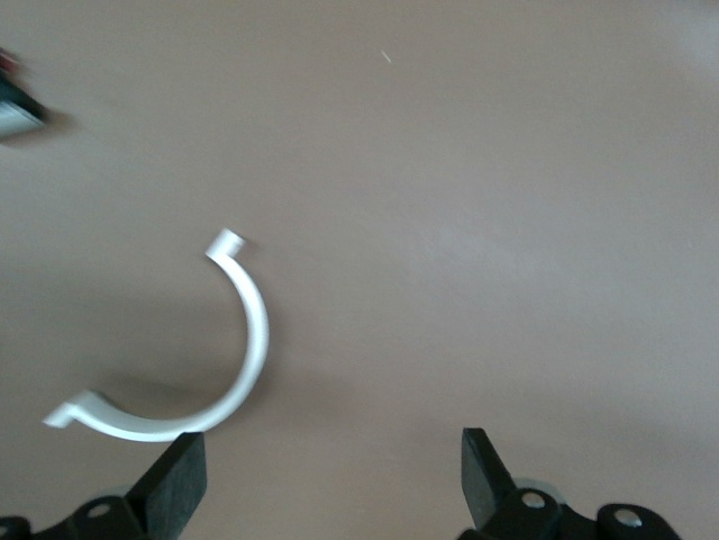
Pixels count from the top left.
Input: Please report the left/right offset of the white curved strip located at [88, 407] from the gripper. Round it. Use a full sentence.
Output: The arm's lateral step to align the jaws with the white curved strip located at [88, 407] is 0.20 m left.
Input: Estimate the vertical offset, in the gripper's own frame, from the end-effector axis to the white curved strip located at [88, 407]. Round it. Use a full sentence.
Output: In the end effector's frame, the vertical correction needed to align with the white curved strip located at [88, 407] is 0.05 m down.
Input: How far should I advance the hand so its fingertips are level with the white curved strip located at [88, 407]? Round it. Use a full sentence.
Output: The axial distance from the jaws to the white curved strip located at [88, 407] is 0.16 m.
